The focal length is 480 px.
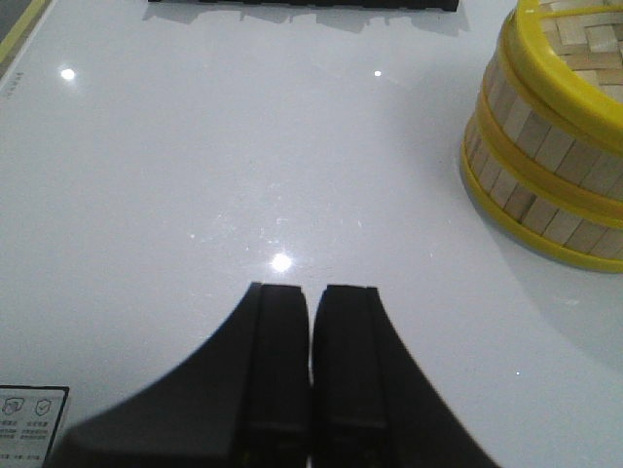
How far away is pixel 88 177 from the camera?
438mm

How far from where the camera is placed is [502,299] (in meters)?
0.370

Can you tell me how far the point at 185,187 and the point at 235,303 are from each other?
0.423ft

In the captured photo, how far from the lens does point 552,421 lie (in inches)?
12.45

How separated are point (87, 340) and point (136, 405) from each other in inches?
12.23

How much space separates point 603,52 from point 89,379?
0.406 metres

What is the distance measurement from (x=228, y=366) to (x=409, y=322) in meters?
0.294

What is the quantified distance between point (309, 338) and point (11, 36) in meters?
0.633

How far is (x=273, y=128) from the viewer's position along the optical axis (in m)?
0.485

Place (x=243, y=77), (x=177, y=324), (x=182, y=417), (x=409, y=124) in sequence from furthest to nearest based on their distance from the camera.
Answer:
1. (x=243, y=77)
2. (x=409, y=124)
3. (x=177, y=324)
4. (x=182, y=417)

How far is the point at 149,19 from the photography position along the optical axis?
0.603 metres

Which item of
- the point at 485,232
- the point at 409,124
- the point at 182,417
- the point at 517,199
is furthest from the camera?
the point at 409,124

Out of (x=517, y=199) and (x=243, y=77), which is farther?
(x=243, y=77)

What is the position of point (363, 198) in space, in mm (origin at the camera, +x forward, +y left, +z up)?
(430, -46, 12)

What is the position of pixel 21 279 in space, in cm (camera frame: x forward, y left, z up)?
(37.2, 22.4, -5.2)

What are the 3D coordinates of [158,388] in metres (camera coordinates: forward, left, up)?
(0.074, 0.024, -0.027)

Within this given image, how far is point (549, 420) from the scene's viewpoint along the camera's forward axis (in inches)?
12.46

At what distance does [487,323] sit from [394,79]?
0.296 metres

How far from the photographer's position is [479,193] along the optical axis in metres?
0.422

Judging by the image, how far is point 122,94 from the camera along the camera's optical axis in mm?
513

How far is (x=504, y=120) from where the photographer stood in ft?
1.202

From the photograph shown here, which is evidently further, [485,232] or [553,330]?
[485,232]

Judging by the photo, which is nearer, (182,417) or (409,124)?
(182,417)
